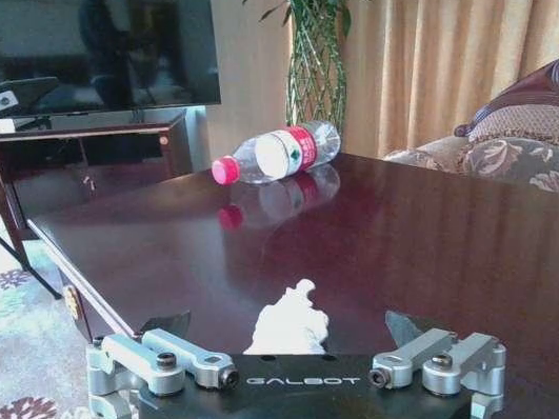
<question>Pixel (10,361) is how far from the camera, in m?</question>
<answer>1.4 metres.</answer>
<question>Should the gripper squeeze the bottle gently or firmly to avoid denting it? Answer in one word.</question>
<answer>Gently</answer>
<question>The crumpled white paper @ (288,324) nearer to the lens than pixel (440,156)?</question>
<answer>Yes.</answer>
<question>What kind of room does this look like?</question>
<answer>It looks like a living room with a television and a sofa.</answer>
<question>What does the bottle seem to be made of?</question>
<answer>It seems to be made of clear plastic.</answer>
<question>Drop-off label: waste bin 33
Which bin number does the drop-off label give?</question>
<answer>Waste bin 33</answer>
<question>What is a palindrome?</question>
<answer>A palindrome is a word or phrase that reads the same forwards and backwards.</answer>
